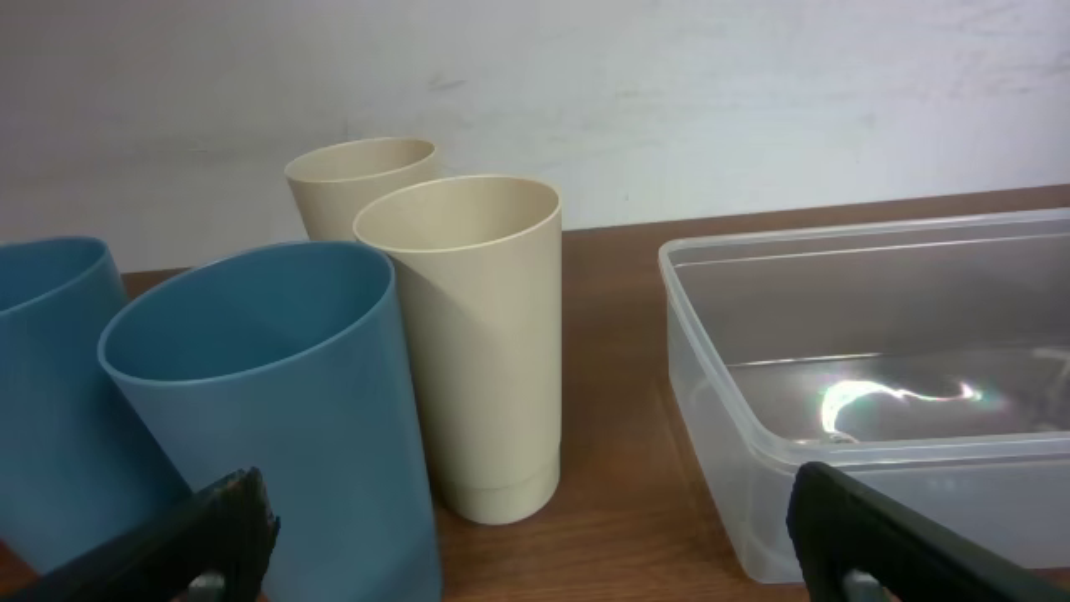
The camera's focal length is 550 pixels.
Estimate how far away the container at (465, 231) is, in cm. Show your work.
Actual span ≈ 18.0 cm
Opposite edges: (458, 178), (458, 512)
Apparent span = 512 − 178 = 334 px
Distance from the camera = focal length × actual span / apparent span = 550 × 18.0 / 334 = 29.6 cm
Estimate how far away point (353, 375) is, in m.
0.174
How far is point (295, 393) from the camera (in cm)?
16.5
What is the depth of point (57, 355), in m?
0.210
